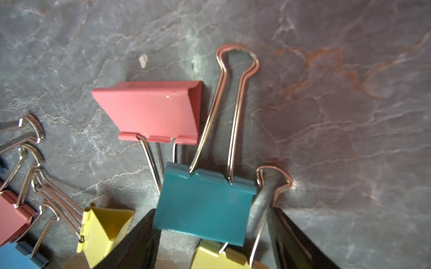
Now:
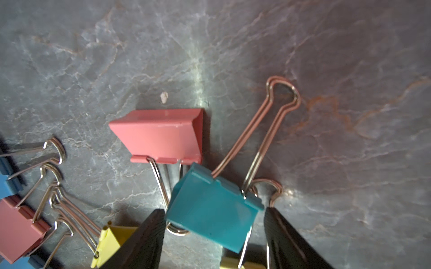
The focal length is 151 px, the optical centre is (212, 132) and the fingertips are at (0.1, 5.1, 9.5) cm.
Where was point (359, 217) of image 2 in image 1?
[366, 192]
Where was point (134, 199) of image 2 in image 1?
[119, 180]
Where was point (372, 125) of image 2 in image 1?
[384, 81]
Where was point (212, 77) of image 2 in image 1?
[195, 32]
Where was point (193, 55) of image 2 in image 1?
[173, 6]
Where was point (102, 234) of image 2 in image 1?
[84, 216]
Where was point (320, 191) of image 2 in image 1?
[322, 164]
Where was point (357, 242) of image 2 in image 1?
[362, 220]
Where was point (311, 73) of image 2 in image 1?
[311, 20]
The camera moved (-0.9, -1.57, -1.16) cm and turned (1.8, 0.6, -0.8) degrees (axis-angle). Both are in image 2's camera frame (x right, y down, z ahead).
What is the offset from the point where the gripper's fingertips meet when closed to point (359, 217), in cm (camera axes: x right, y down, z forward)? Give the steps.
Same point in image 1: (366, 192)
Lens distortion: small, but non-square pixels can throw off triangulation
Depth ≈ 10.0 cm
Right of the camera ≈ 9.7 cm
Down from the camera ≈ 5.2 cm
From the fingertips = (right, down, depth) − fingertips = (9.7, 5.2, 10.0) − (0.1, 5.1, 9.5) = (9.6, 0.1, 0.5) cm
If I closed now, would that point be between the fingertips? no
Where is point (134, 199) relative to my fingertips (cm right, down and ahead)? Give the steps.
Same point in image 1: (119, 180)
Lens distortion: small
Without the rotation = (119, 180) rotated by (-1.8, -0.6, 0.8) degrees = (115, 184)
Shift in x = 115 − 134 = -19 px
Pixels from centre = 115 − 212 = -97 px
Depth = (focal length × move right − pixels from centre × move ahead) / shift = (151 × (-0.9) − (-97) × (-1.16)) / (-19) = (-135.9 − 112.52) / (-19) = -248.42 / (-19) = 13.1 cm
Right of the camera ≈ -6.8 cm
Down from the camera ≈ 5.4 cm
From the fingertips = (right, down, depth) − fingertips = (-6.8, 5.4, 13.1) − (0.1, 5.1, 9.5) = (-6.9, 0.3, 3.6) cm
If I closed now, would that point be between the fingertips? no
